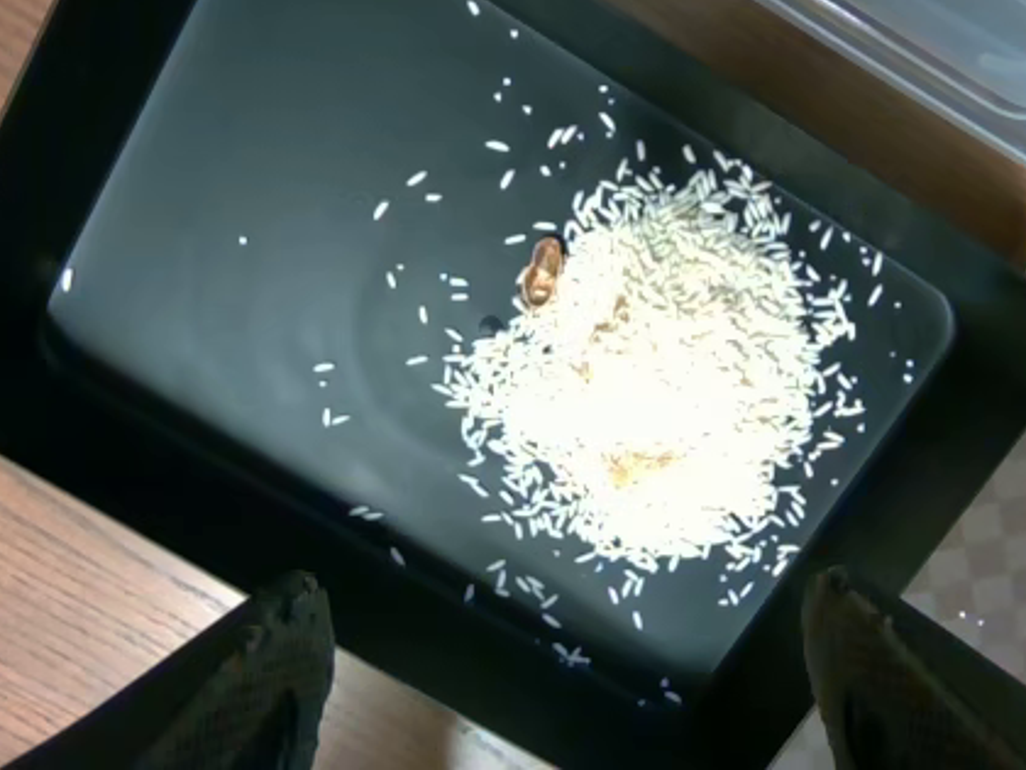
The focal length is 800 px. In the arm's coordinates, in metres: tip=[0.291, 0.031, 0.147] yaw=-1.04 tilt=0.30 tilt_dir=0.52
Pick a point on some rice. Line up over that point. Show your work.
Rice: pixel (655, 389)
Spot straight below the gripper: (556, 365)
Offset right in the picture: about 0.031 m
Offset up in the picture: about -0.007 m
Picture right, in the arm's axes = (cos(yaw), sin(yaw)) = (cos(-1.04), sin(-1.04)) = (0.506, -0.862)
Picture up, in the arm's axes = (-sin(yaw), cos(yaw)) = (0.862, 0.506)
Move = offset right * picture right + offset up * picture up = 0.031 * (0.506, -0.862) + (-0.007) * (0.862, 0.506) = (0.010, -0.030) m
Target = tip + move = (0.291, 0.031) + (0.010, -0.030) = (0.301, 0.001) m
Length of the move = sqrt(0.010^2 + (-0.030)^2) = 0.032 m
Lined up before moving (within 0.02 m)? 0.032 >= 0.02, so no
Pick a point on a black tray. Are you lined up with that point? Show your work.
Black tray: pixel (140, 182)
Spot straight below the gripper: (556, 365)
Offset right in the picture: about -0.129 m
Offset up in the picture: about 0.055 m
Picture right, in the arm's axes = (cos(yaw), sin(yaw)) = (cos(-1.04), sin(-1.04)) = (0.506, -0.862)
Picture up, in the arm's axes = (-sin(yaw), cos(yaw)) = (0.862, 0.506)
Move = offset right * picture right + offset up * picture up = -0.129 * (0.506, -0.862) + 0.055 * (0.862, 0.506) = (-0.018, 0.139) m
Target = tip + move = (0.291, 0.031) + (-0.018, 0.139) = (0.273, 0.170) m
Length of the move = sqrt((-0.018)^2 + 0.139^2) = 0.140 m
Lined up (within 0.02 m)? 0.140 >= 0.02, so no
